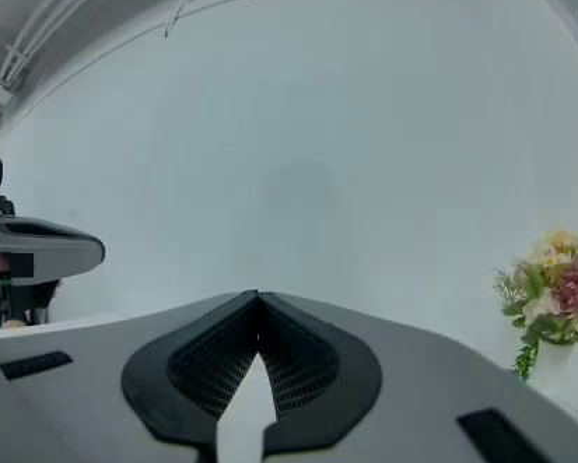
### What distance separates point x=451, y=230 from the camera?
42 cm, roughly.

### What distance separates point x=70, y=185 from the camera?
68 cm, roughly.

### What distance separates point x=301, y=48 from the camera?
50 cm, roughly.

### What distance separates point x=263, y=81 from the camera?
52 cm, roughly.

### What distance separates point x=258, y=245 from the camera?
51 cm, roughly.

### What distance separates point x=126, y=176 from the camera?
60 cm, roughly.

